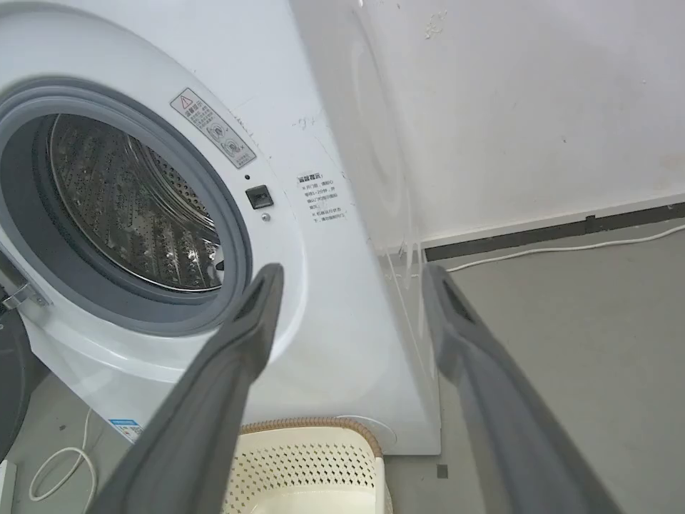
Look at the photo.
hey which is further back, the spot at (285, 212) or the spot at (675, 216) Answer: the spot at (675, 216)
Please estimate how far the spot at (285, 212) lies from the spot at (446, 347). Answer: about 278 mm
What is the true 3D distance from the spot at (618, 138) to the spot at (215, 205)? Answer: about 817 mm
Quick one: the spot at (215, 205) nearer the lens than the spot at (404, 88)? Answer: yes
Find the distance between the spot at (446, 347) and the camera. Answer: about 85 mm
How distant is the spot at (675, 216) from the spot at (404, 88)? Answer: about 680 mm
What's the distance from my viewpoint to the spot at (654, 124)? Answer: about 686 mm
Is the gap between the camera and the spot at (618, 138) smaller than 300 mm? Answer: no
